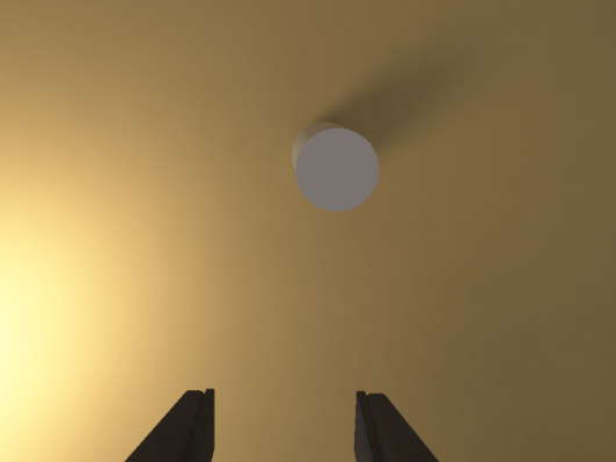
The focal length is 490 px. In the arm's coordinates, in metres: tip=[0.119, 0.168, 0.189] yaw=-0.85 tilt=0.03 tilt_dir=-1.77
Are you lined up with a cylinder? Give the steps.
Cylinder: at (334, 166)
Going straight down, the gripper lands at: (283, 232)
Offset right in the picture ≈ 0.018 m
Offset up in the picture ≈ 0.042 m
Picture right, in the arm's axes = (cos(yaw), sin(yaw)) = (cos(-0.85), sin(-0.85)) = (0.660, -0.751)
Picture up, in the arm's axes = (-sin(yaw), cos(yaw)) = (0.751, 0.660)
Move = offset right * picture right + offset up * picture up = 0.018 * (0.660, -0.751) + 0.042 * (0.751, 0.660) = (0.043, 0.014) m
New position = tip + move = (0.119, 0.168) + (0.043, 0.014) = (0.162, 0.182) m
Length of the move = sqrt(0.043^2 + 0.014^2) = 0.045 m
Lined up (within 0.02 m)? 0.045 >= 0.02, so no
